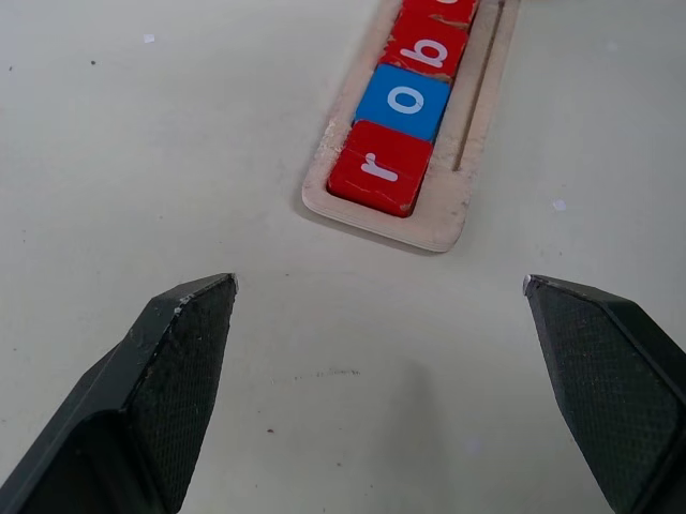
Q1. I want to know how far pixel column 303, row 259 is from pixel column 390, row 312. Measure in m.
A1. 0.035m.

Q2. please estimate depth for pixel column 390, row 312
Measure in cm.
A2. 14.1cm.

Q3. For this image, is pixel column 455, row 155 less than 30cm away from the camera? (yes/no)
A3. Yes.

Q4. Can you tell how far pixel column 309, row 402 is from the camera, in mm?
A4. 128mm.

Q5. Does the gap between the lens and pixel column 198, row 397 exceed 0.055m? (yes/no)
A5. Yes.

